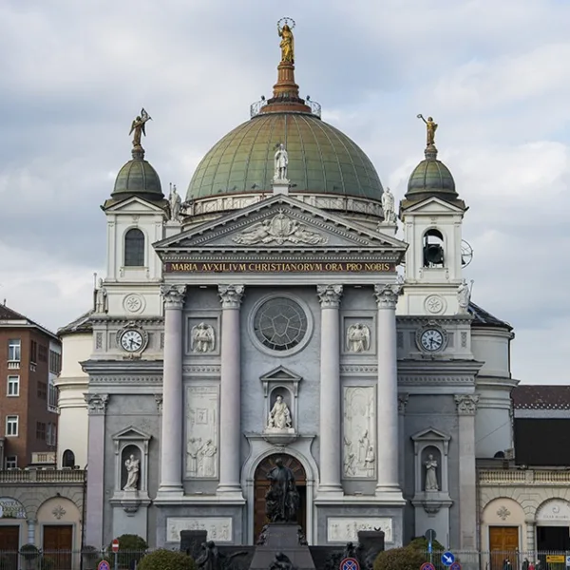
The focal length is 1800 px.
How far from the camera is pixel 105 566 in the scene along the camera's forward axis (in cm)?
6688

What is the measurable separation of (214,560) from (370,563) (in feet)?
24.0

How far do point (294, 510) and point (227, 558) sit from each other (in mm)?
4291

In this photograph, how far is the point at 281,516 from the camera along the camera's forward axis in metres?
72.4

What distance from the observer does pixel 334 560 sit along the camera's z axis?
75.2m

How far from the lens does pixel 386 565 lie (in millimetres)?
71312

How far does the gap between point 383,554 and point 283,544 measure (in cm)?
412

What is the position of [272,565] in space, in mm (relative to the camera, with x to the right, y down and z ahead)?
(-494, 10814, 69312)

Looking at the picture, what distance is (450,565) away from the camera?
7200 cm

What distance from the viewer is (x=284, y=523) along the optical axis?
7212 cm

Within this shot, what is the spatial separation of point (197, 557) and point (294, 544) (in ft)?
20.5

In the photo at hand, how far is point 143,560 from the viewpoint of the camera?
71.1 meters

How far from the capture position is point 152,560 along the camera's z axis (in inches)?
2758

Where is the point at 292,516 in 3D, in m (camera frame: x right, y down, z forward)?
(0.29, 9.36, 72.81)

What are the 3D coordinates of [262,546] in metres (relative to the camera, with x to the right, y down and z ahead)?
(-0.89, 10.42, 71.62)

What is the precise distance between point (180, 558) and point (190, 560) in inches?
29.2

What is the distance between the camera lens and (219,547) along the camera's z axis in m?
76.2

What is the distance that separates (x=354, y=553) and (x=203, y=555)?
21.0ft
